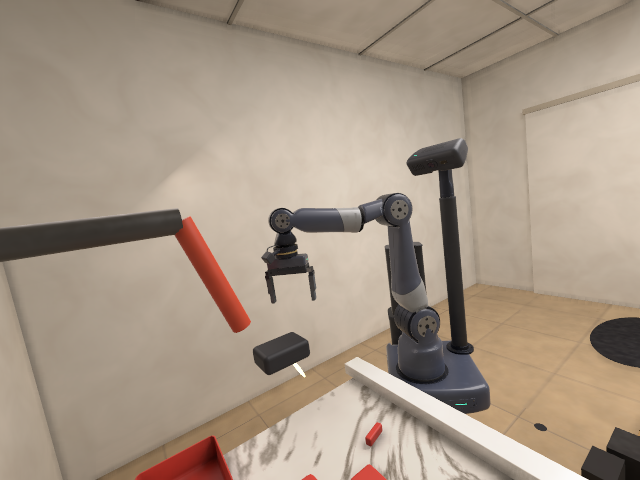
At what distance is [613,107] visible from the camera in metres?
2.73

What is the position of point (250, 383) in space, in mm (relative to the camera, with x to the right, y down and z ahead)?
(-549, 1133, 2270)

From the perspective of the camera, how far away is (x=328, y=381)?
2369 mm

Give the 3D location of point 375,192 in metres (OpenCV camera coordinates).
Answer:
(0.579, -0.496, 2.999)

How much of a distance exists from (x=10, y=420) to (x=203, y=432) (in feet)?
3.55

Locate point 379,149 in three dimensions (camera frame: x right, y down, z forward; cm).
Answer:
(62.5, -95.0, 301.8)

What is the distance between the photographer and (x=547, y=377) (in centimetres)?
206.2

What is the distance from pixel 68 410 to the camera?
5.417 ft

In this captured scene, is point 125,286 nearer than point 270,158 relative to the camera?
Yes

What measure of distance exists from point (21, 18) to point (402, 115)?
302.2 centimetres

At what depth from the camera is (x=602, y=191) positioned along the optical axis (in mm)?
2902

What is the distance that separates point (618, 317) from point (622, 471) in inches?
86.15

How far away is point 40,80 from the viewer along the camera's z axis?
5.101 feet

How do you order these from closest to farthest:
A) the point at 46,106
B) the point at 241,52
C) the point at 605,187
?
1. the point at 46,106
2. the point at 241,52
3. the point at 605,187

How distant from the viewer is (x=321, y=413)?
26.60 inches

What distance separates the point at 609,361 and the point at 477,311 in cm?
119.5

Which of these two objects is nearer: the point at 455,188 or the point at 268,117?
the point at 268,117

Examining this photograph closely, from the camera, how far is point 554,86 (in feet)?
10.15

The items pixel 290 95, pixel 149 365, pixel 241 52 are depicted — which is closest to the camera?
pixel 149 365

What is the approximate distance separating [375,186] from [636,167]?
2402mm

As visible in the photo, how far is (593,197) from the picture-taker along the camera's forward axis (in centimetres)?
296.5

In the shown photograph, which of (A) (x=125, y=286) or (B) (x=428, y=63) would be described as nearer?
(A) (x=125, y=286)

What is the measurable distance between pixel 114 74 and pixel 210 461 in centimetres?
211.5
